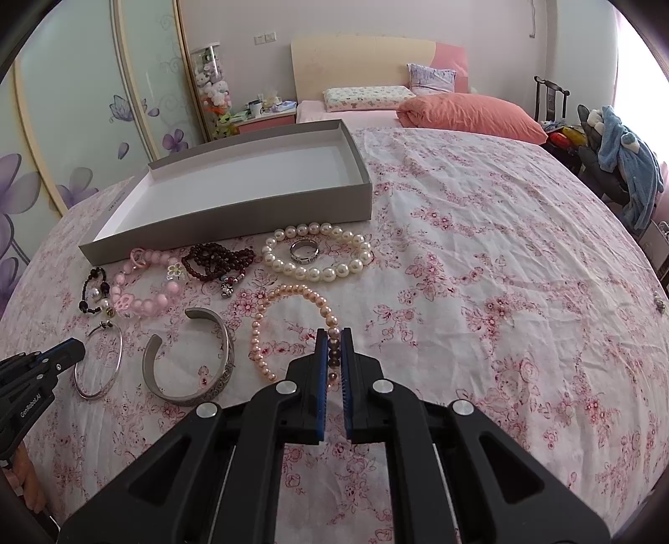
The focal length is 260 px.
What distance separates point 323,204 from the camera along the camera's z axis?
0.628ft

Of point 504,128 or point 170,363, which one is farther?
point 504,128

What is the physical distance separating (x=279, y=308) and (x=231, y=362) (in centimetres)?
4.6

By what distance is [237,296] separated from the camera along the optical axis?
16.8 centimetres

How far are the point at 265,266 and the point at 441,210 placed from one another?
0.520 ft

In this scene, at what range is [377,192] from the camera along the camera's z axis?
0.24m

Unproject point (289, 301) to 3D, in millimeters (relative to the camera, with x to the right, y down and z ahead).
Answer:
(-28, 19, 162)

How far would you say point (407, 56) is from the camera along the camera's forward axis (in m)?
1.49

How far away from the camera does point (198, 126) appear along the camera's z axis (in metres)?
1.77

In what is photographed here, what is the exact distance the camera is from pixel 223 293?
16.8 centimetres

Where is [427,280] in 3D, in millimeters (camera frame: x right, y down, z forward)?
(62, 6, 163)

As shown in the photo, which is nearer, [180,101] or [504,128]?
[504,128]

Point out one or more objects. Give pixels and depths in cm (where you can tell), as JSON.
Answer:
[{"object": "pink pearl bracelet", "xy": [267, 309]}, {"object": "open silver cuff", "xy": [221, 368], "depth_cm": 12.6}, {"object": "white sheet", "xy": [480, 260], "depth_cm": 17.2}, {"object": "white pearl bracelet", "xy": [317, 272]}, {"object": "chair", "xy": [551, 100]}, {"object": "headboard", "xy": [359, 62], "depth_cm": 154.6}]

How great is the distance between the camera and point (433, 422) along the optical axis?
6.1cm

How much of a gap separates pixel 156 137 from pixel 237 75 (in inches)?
36.06

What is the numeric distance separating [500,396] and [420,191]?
197mm

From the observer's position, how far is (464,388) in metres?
0.11

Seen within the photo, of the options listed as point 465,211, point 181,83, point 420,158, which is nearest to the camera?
point 465,211
